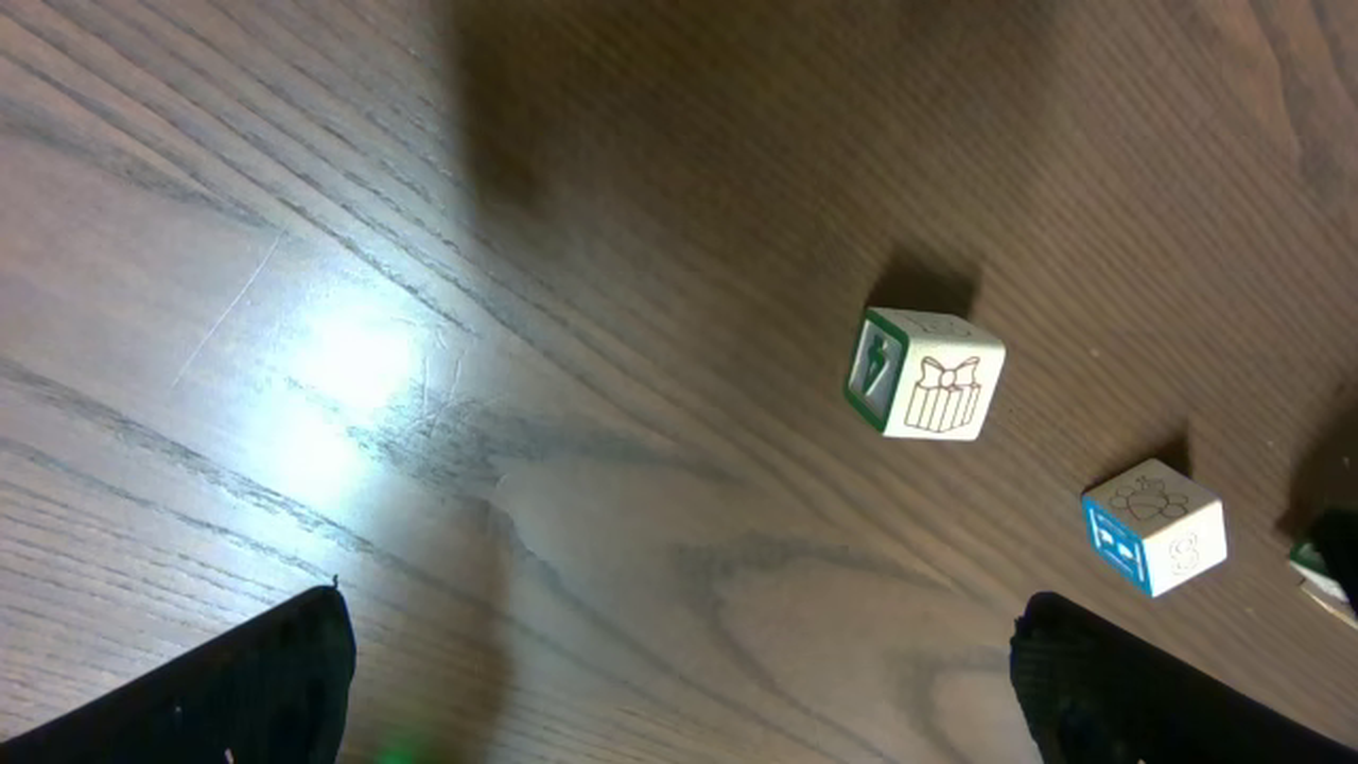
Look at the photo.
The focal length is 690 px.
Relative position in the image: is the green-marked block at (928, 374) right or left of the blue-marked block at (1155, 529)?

left

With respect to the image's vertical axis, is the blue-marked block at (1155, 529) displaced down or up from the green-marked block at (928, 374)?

down

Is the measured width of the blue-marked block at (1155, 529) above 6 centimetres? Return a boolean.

false

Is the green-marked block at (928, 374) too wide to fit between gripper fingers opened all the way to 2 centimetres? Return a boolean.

true

